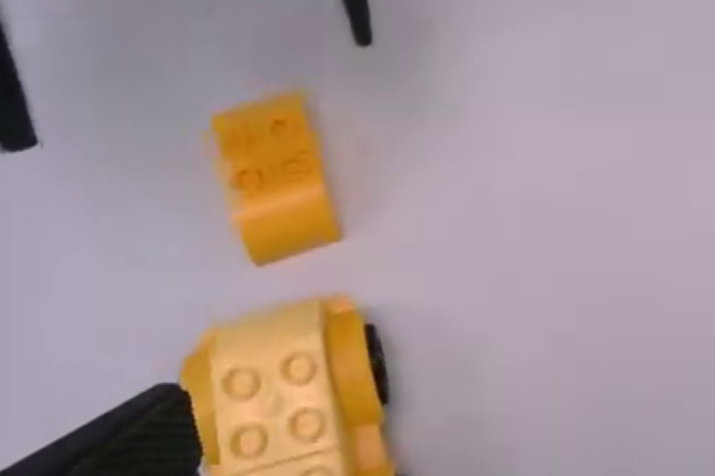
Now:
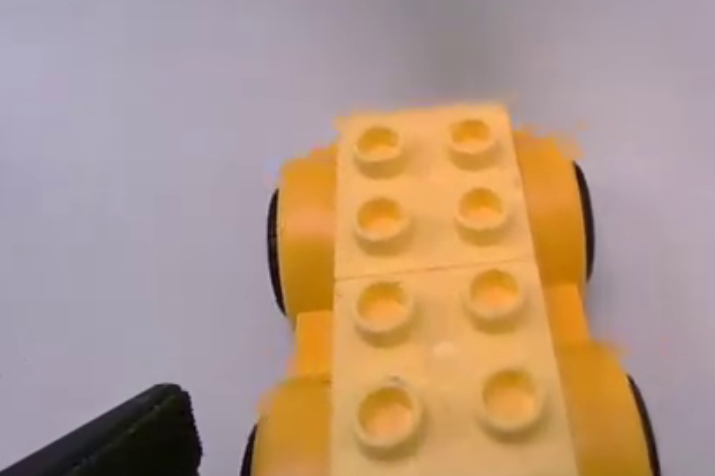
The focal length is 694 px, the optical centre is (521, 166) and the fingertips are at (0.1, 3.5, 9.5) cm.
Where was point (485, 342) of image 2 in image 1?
out of view
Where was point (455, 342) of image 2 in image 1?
out of view
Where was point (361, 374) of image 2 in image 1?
out of view
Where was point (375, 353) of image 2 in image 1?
out of view
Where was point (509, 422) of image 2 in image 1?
out of view
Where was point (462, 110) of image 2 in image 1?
[288, 341]
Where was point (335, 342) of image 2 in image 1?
out of view
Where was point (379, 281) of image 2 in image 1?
out of view
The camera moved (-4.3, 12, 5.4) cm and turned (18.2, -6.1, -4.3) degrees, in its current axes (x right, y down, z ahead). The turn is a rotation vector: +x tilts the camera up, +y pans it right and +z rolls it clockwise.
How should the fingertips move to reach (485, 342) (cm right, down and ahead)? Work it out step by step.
Match in image 1: out of view, so can't triangulate
Depth by eye ≈ 10.1 cm
Right of the camera = (x - centre x) * depth / focal length = (485 - 521) * 10.1 / 694 = -0.5 cm
Down from the camera = (y - centre y) * depth / focal length = (342 - 166) * 10.1 / 694 = 2.6 cm
Offset = (right, down, depth) - fingertips = (-0.5, 2.6, 10.1) - (0.1, 3.5, 9.5) = (-0.6, -0.9, 0.6) cm
Would closing now pinch that exact spot? maybe
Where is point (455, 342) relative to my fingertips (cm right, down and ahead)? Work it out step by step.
Match in image 1: out of view, so can't triangulate
Depth by eye ≈ 10.0 cm
Right of the camera = (x - centre x) * depth / focal length = (455 - 521) * 10.0 / 694 = -1.0 cm
Down from the camera = (y - centre y) * depth / focal length = (342 - 166) * 10.0 / 694 = 2.5 cm
Offset = (right, down, depth) - fingertips = (-1.0, 2.5, 10.0) - (0.1, 3.5, 9.5) = (-1.1, -1.0, 0.5) cm
Would closing now pinch that exact spot? maybe
